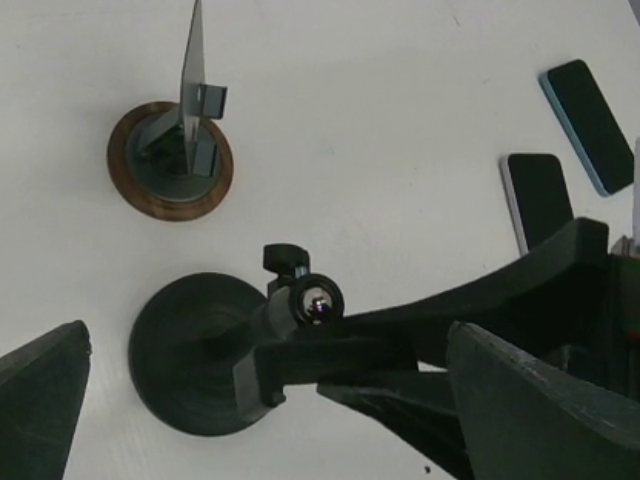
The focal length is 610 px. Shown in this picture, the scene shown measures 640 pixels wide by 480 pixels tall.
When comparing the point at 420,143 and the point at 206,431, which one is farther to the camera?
the point at 420,143

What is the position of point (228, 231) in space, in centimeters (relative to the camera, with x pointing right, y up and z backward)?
(-6.9, 0.6, -44.7)

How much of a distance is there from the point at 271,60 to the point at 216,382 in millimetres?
270

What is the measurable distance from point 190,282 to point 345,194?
0.155 metres

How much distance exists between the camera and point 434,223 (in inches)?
21.12

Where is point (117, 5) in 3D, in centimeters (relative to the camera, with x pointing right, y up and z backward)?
(-15.6, 18.0, -46.0)

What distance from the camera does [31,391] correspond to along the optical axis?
0.108m

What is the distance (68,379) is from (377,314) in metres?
0.158

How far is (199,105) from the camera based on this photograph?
1.253 feet

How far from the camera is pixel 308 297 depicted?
273 millimetres

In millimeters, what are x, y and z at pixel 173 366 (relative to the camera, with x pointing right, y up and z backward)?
(-97, -84, -391)

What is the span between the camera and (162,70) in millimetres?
461

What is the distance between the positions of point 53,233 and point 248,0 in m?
0.262

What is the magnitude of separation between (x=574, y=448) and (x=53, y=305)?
357 millimetres

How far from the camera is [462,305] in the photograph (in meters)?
0.240

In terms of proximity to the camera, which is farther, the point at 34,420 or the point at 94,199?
the point at 94,199

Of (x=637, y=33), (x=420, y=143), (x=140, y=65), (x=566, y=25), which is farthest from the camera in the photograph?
(x=637, y=33)

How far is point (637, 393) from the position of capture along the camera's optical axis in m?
0.187

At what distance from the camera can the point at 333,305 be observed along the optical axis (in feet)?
0.905

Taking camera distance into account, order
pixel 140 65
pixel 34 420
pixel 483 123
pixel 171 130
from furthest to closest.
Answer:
pixel 483 123, pixel 140 65, pixel 171 130, pixel 34 420

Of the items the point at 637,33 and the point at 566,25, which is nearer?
the point at 566,25

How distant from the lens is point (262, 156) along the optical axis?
1.571 ft

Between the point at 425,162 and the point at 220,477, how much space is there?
32.0cm
